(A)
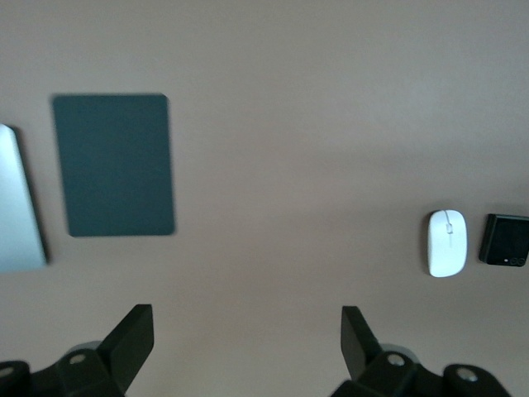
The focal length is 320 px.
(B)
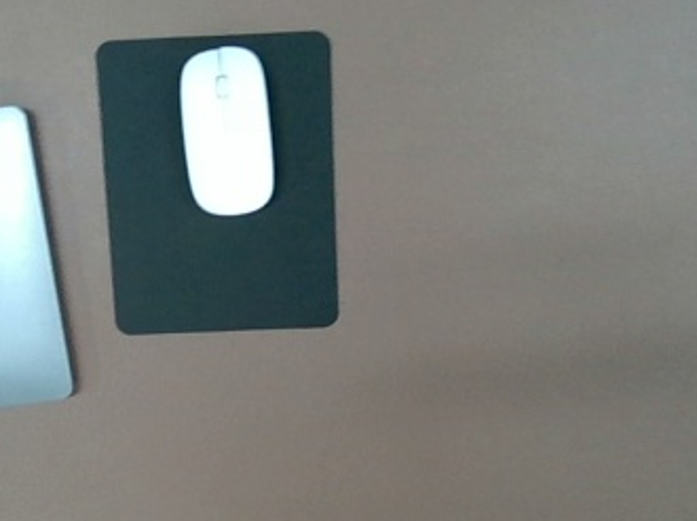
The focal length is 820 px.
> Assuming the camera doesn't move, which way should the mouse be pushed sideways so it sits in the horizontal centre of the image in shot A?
Left.
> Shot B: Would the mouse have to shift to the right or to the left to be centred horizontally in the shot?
Right.
